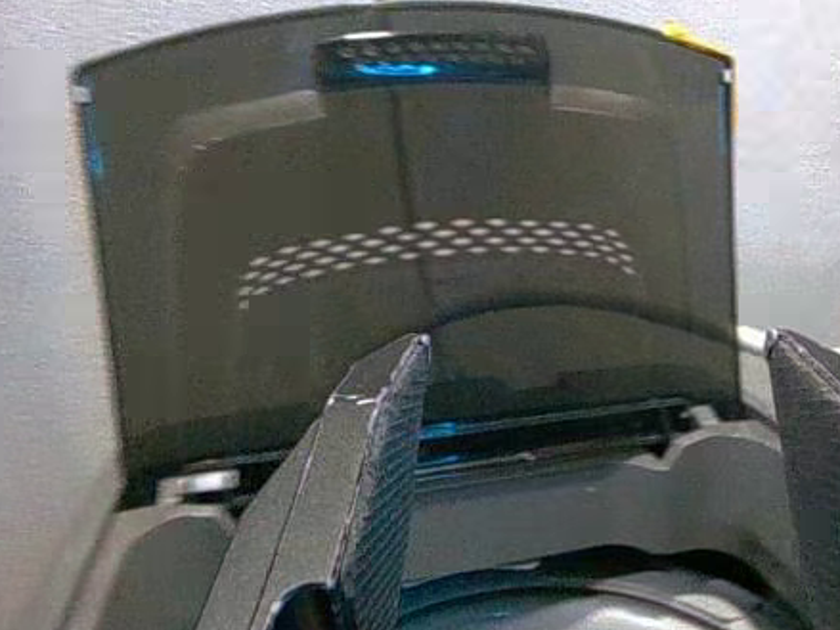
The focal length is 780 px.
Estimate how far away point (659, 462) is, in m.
0.536
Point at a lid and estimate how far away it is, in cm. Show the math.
Pixel: (590, 236)
Edges: (102, 256), (729, 185)
Apparent size = √((729 − 102)² + (256 − 185)²) = 631 px
Physical size ≈ 42.1 cm
Depth = focal length × physical size ÷ apparent size = 780 × 42.1 ÷ 631 = 52.0 cm
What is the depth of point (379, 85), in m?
0.487
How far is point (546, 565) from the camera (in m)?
0.547
